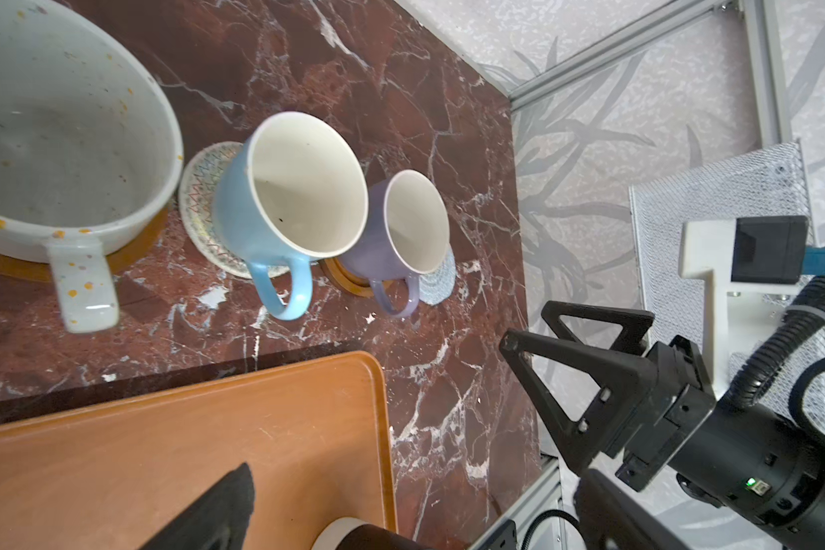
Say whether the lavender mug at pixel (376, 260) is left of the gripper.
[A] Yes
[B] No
[A] Yes
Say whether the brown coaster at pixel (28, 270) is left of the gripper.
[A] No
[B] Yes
[B] Yes
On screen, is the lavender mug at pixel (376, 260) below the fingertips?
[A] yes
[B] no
[B] no
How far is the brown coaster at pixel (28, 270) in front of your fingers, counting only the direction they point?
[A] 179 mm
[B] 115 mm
[B] 115 mm
